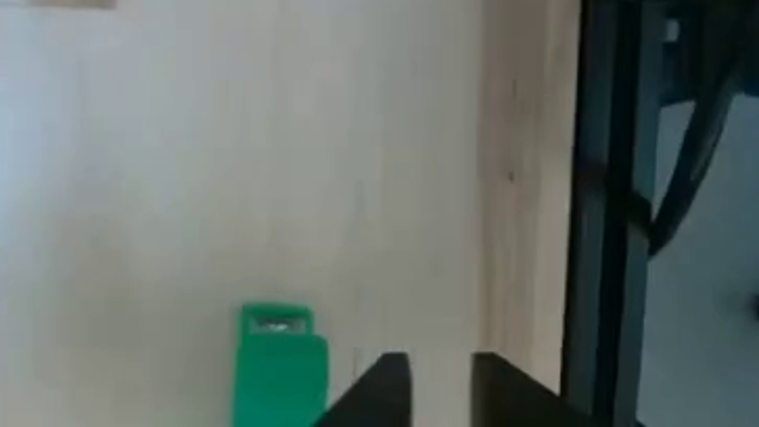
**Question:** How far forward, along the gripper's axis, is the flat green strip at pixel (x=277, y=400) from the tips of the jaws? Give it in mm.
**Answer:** 17

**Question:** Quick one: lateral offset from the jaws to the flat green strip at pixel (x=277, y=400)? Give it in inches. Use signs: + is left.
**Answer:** +1.2

